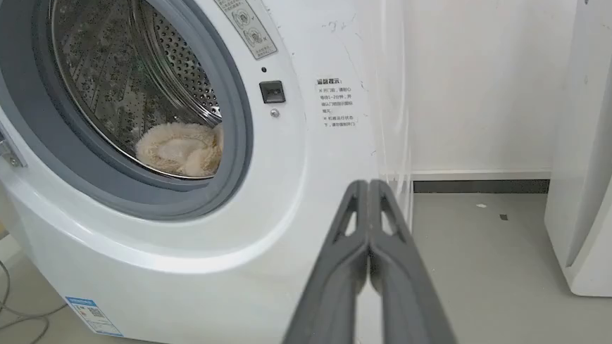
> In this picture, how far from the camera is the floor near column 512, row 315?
Around 57.5 cm.
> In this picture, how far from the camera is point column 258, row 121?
Around 37.5 cm.
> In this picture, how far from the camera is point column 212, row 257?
Around 51.7 cm.
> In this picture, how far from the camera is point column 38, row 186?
Around 55.6 cm.
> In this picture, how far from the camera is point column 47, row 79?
Around 51.9 cm.
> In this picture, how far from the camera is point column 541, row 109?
Around 70.9 cm.
